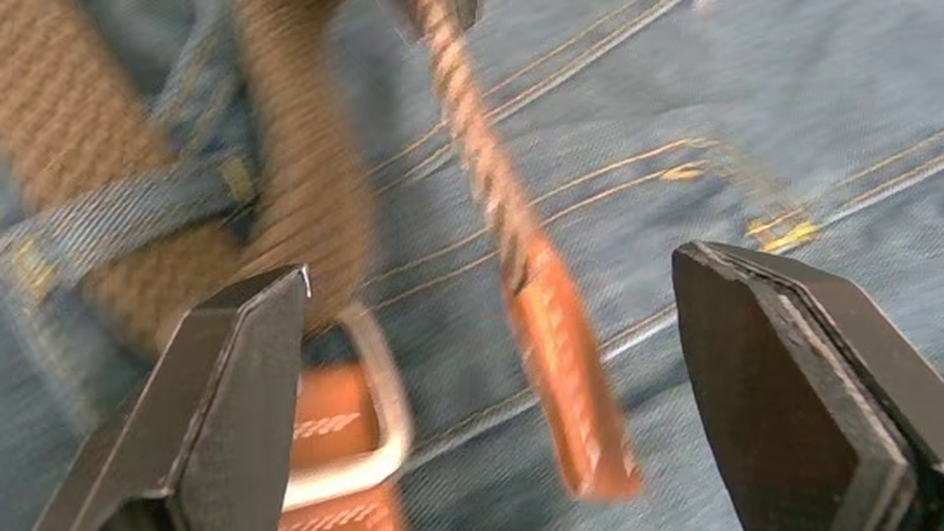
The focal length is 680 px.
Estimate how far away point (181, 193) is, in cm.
14.5
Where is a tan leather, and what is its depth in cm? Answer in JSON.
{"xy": [557, 346], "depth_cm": 9.3}
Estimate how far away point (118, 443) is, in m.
0.063
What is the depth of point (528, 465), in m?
0.142
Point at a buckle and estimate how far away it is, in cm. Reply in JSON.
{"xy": [358, 474], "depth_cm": 12.5}
